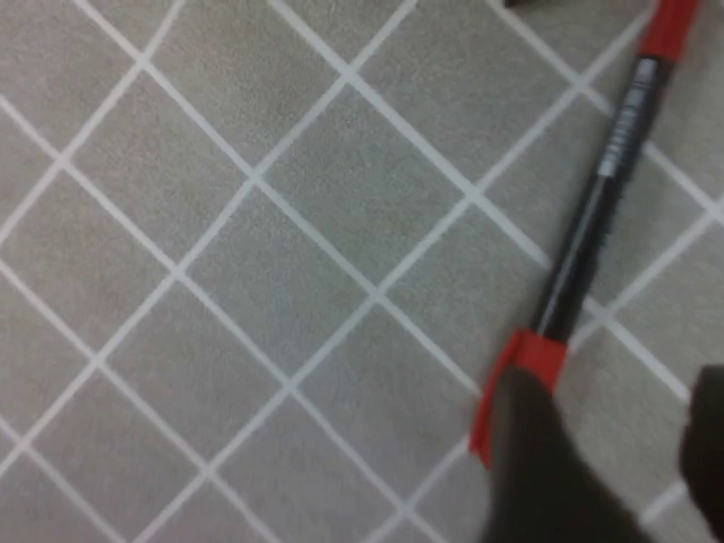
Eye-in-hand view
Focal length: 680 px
Compare the depth of the spot at pixel (x=694, y=106) and the spot at pixel (x=166, y=499); which is closer to the camera?
(A) the spot at pixel (x=166, y=499) (B) the spot at pixel (x=694, y=106)
(B)
What's the depth to the pen @ (x=594, y=216)?
(A) 428mm (B) 275mm (C) 176mm
(C)
Give me the range from the camera to the spot at pixel (x=66, y=329).
(A) 700mm (B) 117mm (C) 213mm (D) 386mm
(C)
Say the depth of the spot at pixel (x=344, y=365).
(A) 198mm (B) 376mm (C) 104mm
(A)
What depth does the camera see the spot at pixel (x=558, y=329) at?
(A) 181mm (B) 125mm
(A)
quick q: the spot at pixel (x=54, y=25) farther from cam than the spot at pixel (x=710, y=160)?
(A) No (B) Yes
(B)
